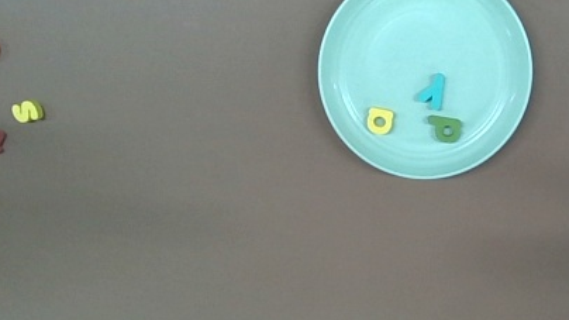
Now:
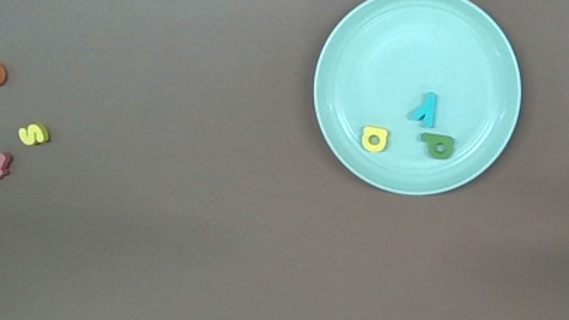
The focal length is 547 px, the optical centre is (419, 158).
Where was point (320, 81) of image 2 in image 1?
[324, 59]
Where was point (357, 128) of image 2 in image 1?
[362, 110]
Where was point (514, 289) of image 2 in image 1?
[520, 277]
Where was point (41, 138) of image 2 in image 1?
[35, 116]
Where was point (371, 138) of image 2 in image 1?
[376, 120]
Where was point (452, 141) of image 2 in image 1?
[460, 124]
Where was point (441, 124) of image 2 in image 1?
[449, 107]
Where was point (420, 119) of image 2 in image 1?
[427, 100]
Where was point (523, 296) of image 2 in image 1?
[529, 284]
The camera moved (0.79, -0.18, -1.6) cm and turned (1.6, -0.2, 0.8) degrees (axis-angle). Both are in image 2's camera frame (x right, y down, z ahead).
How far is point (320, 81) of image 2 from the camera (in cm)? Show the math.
Same point in image 1: (324, 59)
Lens distortion: small
With the camera's turn undone = (324, 59) rotated by (-1.6, 0.2, -0.8) degrees = (325, 76)
Parallax in x = 325 - 320 = 5 px, too small to triangulate
Depth by eye ≈ 52.5 cm
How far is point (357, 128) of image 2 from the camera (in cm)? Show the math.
Same point in image 1: (362, 110)
Lens distortion: small
With the camera's turn undone = (362, 110) rotated by (-1.6, 0.2, -0.8) degrees = (363, 126)
Parallax in x = 363 - 357 = 6 px, too small to triangulate
Depth by eye ≈ 55.0 cm
